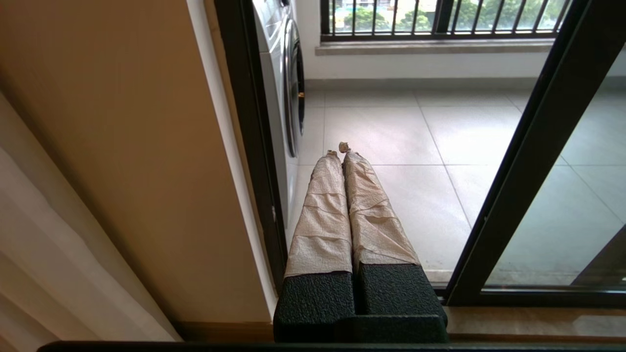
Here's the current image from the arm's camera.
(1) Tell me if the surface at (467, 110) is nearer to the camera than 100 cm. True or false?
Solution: false
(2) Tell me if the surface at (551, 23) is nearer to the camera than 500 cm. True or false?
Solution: true
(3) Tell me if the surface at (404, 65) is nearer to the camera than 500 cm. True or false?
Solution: true
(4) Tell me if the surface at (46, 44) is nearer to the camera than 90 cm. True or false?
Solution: true
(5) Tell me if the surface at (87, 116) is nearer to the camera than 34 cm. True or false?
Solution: false
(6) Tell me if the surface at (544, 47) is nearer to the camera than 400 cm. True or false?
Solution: true
